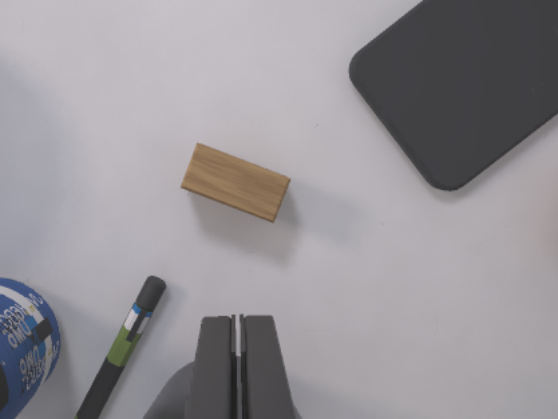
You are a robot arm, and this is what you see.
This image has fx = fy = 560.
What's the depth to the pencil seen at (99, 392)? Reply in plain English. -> About 9.0 inches from the camera.
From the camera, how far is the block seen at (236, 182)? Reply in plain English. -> The block seen at (236, 182) sits about 8.1 inches away.
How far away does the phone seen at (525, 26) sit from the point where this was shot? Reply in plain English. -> Somewhere near 8.9 inches.
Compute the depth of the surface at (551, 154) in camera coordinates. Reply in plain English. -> Somewhere near 9.5 inches.
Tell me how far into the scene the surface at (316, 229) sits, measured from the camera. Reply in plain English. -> Roughly 9.3 inches from the viewpoint.
